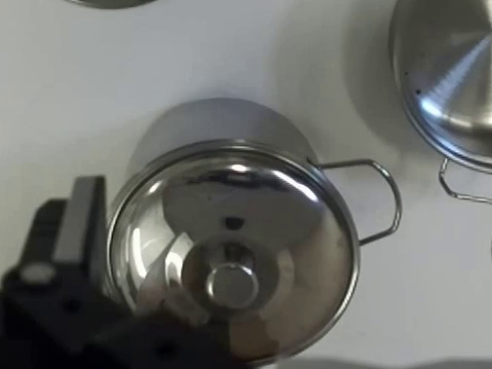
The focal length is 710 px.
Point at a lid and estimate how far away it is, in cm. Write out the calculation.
Pixel: (262, 210)
Opposite edges: (124, 193), (349, 294)
Span in pixels = sqrt((349 - 124)**2 + (294 - 193)**2) = 247 px
True span ~ 9.2 cm
Depth = focal length * true span / span in pixels = 710 * 9.2 / 247 = 26.4 cm
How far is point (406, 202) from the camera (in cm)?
33.3
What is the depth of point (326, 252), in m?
0.27
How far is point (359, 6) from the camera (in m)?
0.31
